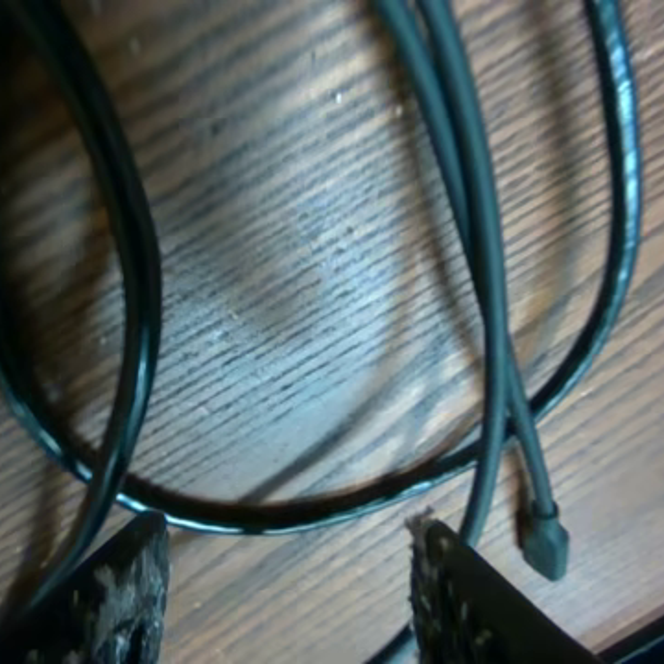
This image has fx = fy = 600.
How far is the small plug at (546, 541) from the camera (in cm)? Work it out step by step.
Actual size ~ 1.3 cm
Opposite edges: (520, 539), (568, 544)
Size in the image = sqrt((568 - 520)**2 + (544 - 539)**2) = 48 px
Distance from the camera = focal length * actual size / size in the image = 600 * 1.3 / 48 = 16.2 cm
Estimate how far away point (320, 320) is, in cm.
11.1
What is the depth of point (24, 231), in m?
0.086
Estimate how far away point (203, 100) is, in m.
0.084
